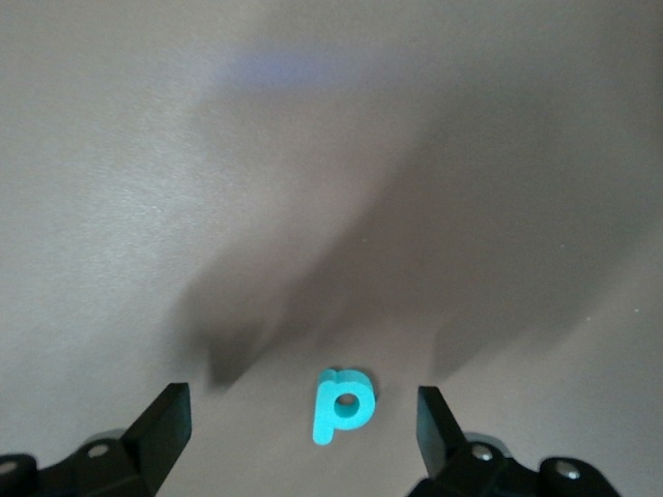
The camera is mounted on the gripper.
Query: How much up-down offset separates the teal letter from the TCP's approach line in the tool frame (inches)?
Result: Approximately 0.3 inches down.
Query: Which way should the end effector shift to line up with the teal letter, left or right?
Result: Right, no doubt.
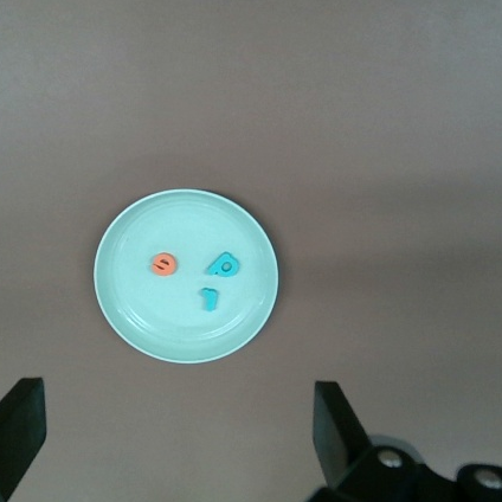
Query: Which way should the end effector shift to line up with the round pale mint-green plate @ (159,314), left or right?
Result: Left, no doubt.
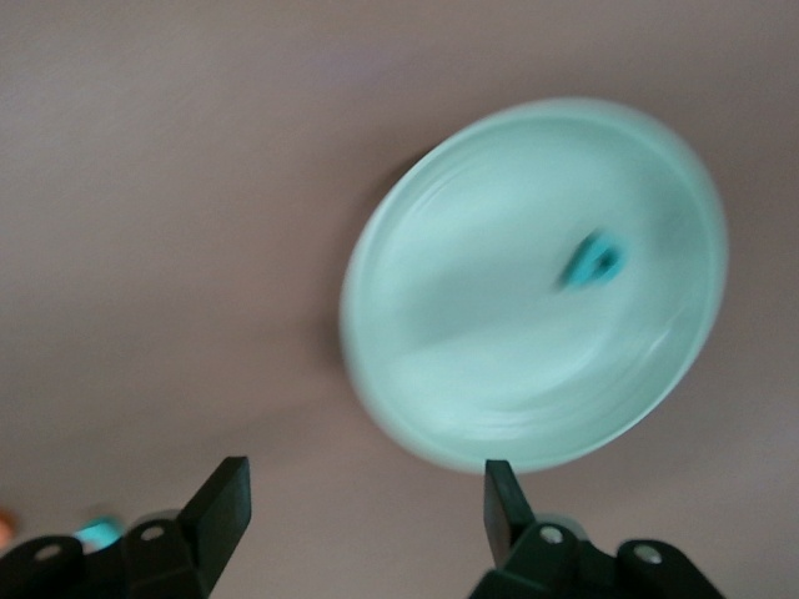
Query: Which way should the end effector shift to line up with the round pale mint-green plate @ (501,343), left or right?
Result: Right, no doubt.
